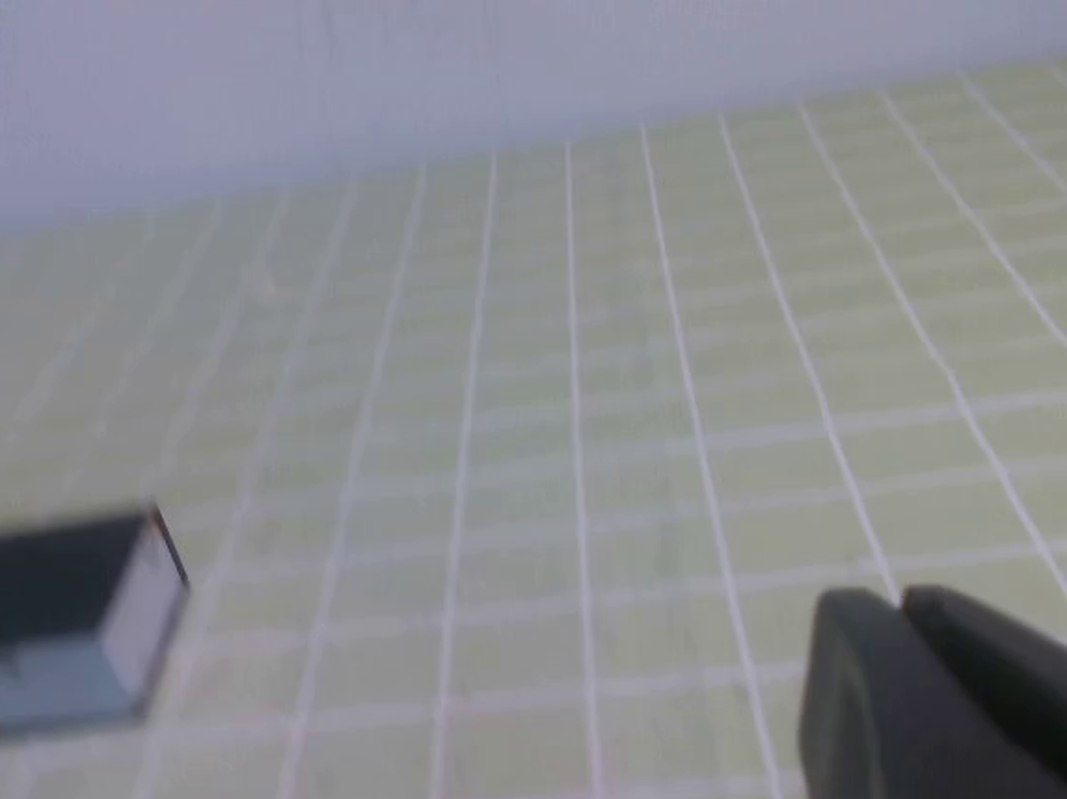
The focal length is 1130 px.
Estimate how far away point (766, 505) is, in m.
0.422
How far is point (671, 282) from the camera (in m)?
0.589
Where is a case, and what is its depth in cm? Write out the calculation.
Location: (15, 615)
Edge pixels: (14, 534), (41, 731)
Size in pixels = √((41 - 14)² + (731 - 534)²) = 199 px
True size ≈ 7.5 cm
Distance = focal length × true size / size in pixels = 1130 × 7.5 / 199 = 42.6 cm
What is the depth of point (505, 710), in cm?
36.3
